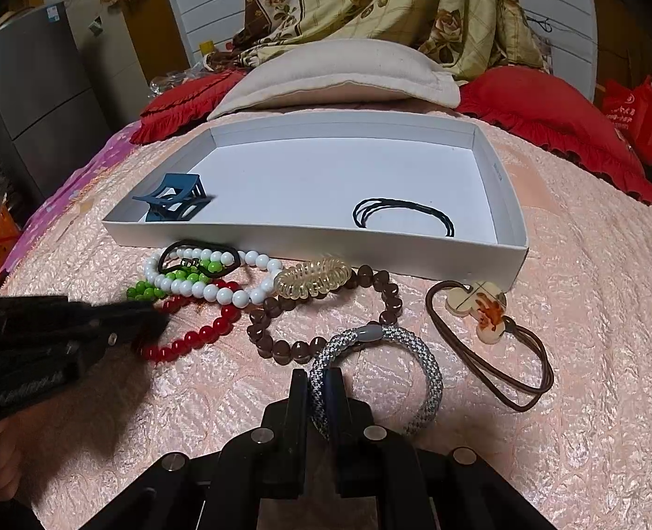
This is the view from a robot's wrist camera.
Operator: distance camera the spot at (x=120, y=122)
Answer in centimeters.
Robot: Approximately 136.3 centimeters
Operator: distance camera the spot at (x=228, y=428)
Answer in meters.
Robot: Approximately 0.109 meters
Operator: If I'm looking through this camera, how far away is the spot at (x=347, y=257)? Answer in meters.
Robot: Approximately 0.162 meters
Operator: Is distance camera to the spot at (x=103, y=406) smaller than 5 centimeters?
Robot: No
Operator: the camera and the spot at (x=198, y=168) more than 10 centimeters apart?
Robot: Yes
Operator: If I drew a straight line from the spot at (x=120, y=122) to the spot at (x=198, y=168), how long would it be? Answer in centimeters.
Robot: Approximately 178.9 centimeters
